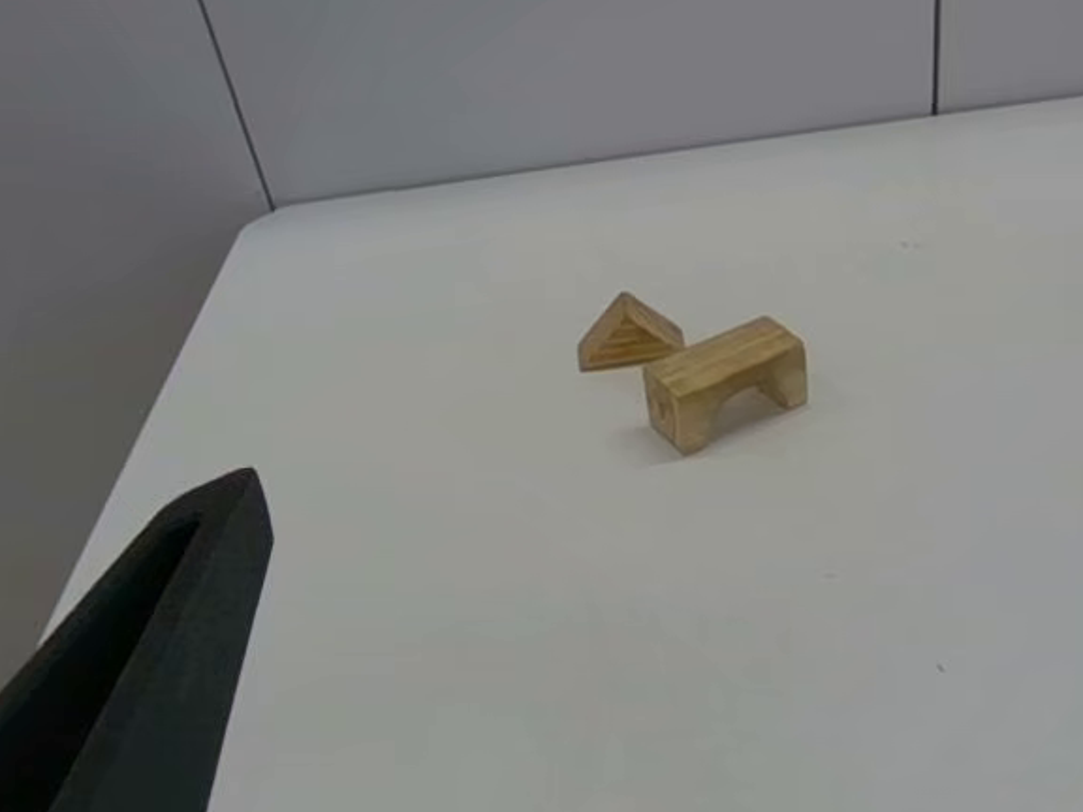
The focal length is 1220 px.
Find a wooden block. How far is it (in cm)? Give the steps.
Pixel: (749, 358)
Opposite edges: (651, 416), (803, 352)
Apparent size = sqrt((803 - 651)^2 + (416 - 352)^2) = 165 px
Real size: about 6.6 cm
Depth = focal length * real size / apparent size = 1220 * 6.6 / 165 = 48.8 cm
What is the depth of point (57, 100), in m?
0.681
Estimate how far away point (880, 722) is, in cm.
37.2
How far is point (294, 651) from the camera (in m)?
0.431
